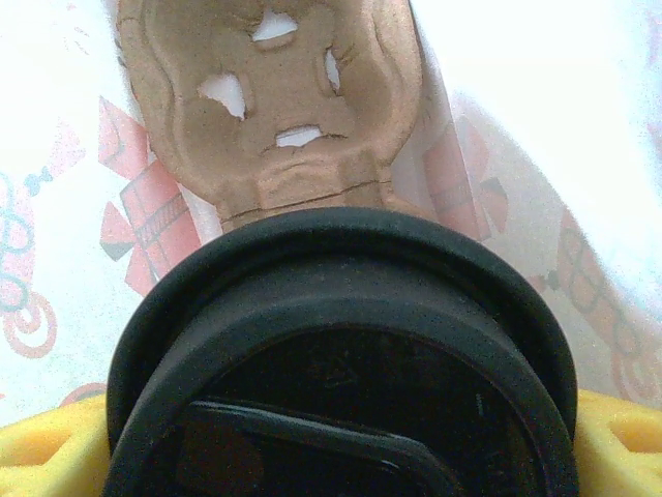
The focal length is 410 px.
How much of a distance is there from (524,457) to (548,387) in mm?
15

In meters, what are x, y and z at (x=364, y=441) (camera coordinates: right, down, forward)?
(0.005, 0.029, 0.060)

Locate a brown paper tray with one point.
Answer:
(268, 114)

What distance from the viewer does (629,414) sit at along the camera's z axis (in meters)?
0.07

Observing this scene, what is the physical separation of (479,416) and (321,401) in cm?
2.5

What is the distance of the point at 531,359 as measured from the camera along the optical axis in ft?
0.23

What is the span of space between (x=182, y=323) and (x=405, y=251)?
38 millimetres

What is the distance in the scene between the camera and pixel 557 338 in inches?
2.60

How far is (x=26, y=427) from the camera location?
0.220 feet

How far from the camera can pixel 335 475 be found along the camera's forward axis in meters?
0.06

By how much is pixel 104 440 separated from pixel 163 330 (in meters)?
0.02

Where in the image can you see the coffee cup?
(341, 343)

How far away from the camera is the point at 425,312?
0.180ft

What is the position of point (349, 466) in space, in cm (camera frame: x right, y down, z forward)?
(0.2, 3.3, 6.0)

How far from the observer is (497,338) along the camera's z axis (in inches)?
2.26

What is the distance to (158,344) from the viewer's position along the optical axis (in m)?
0.07
